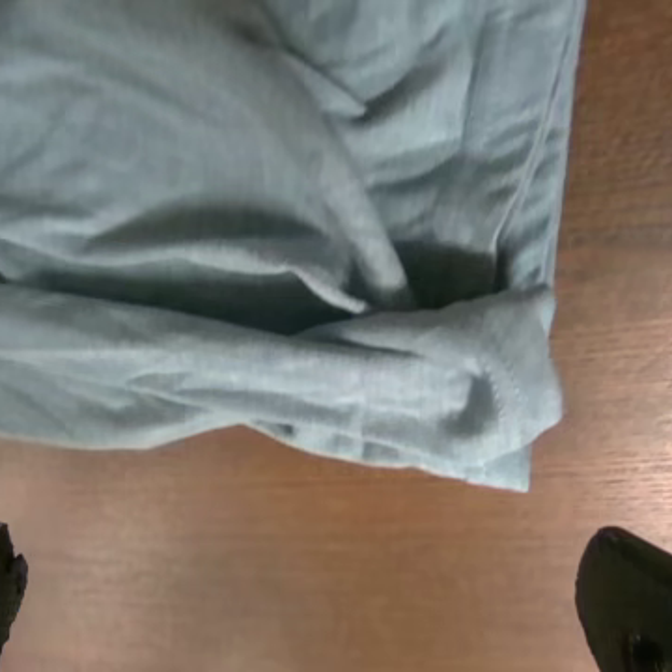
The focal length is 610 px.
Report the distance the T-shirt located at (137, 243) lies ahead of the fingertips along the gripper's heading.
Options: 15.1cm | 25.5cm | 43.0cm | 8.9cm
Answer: 15.1cm
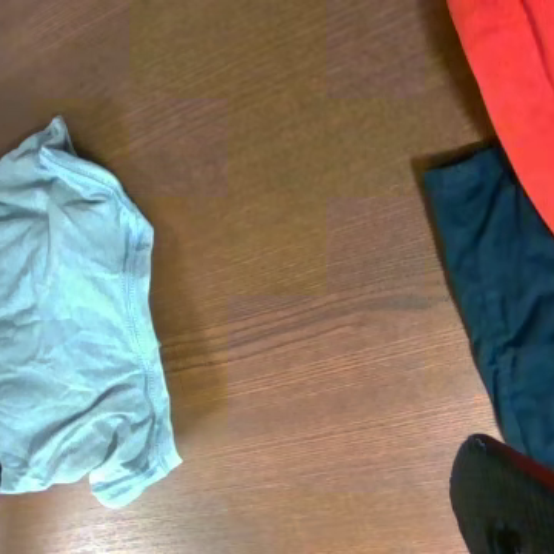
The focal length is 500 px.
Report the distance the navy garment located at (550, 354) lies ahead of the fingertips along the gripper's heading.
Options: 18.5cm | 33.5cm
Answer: 18.5cm
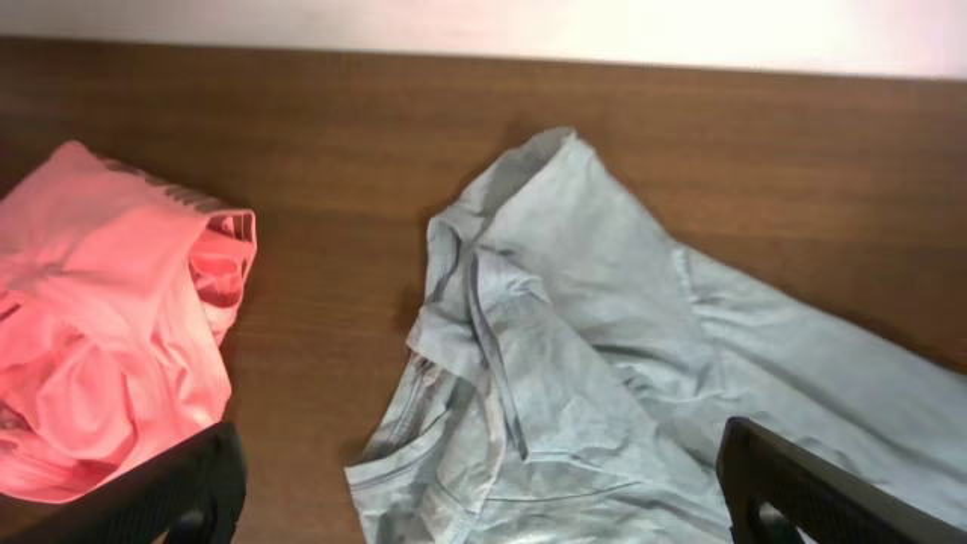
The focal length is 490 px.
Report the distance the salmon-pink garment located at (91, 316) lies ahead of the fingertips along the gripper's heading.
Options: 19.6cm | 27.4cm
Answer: 19.6cm
